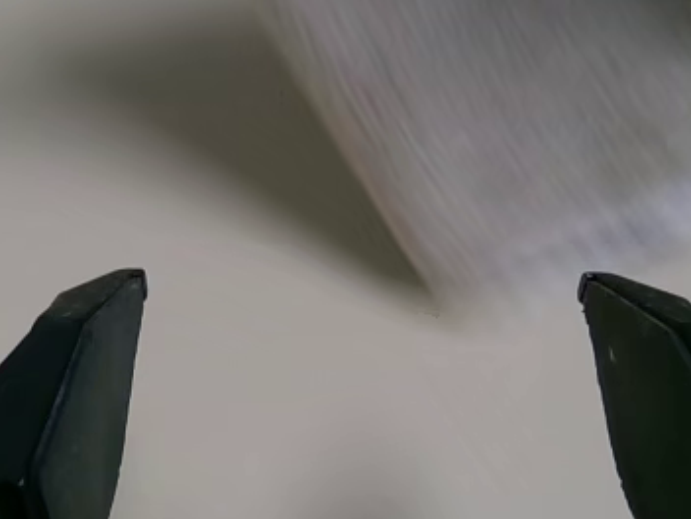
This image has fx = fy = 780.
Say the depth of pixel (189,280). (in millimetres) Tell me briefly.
230 mm.

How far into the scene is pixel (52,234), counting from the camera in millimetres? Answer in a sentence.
The depth is 234 mm.

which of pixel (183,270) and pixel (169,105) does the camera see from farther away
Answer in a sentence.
I'd go with pixel (169,105).

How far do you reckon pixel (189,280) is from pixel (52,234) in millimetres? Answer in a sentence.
They're about 47 mm apart.

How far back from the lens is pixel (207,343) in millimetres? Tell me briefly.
215 mm.

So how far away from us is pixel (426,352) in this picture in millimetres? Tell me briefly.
Estimated at 227 mm.

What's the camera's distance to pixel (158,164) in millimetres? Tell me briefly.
266 mm from the camera.

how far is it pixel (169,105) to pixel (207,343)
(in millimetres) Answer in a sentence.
That's roughly 116 mm.

